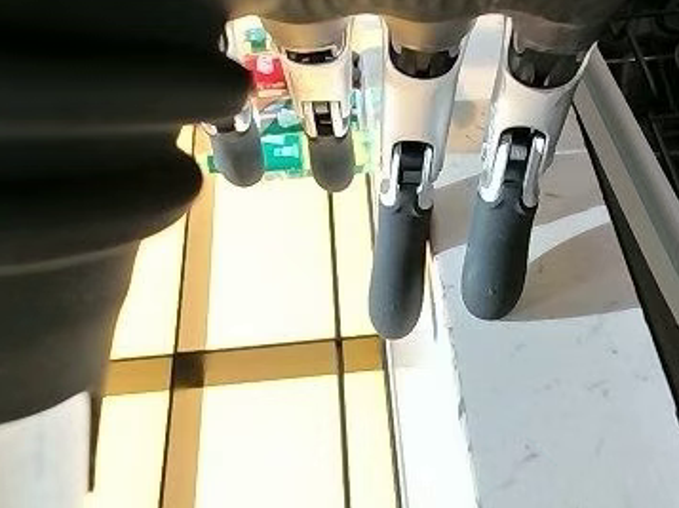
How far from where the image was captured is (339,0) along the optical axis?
0.249 feet

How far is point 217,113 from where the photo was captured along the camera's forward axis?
6.3 cm

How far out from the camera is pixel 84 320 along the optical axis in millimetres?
60

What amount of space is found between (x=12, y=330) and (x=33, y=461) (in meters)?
0.017

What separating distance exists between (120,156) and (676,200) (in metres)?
0.173

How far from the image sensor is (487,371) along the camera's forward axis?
0.103m

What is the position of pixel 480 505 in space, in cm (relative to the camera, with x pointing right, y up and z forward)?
(2.2, -3.9, 8.8)

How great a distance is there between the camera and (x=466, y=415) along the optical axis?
98mm

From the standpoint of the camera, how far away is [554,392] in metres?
0.101

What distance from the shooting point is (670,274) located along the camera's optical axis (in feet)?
0.544

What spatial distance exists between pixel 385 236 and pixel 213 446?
630 millimetres

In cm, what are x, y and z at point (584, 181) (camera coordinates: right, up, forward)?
(5.3, 1.5, 13.2)

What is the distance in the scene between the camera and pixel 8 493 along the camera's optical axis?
62 millimetres

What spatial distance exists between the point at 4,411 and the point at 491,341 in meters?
0.078

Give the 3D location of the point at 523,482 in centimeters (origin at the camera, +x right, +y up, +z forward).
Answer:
(2.9, -3.6, 9.0)

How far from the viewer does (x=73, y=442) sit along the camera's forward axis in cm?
6.6
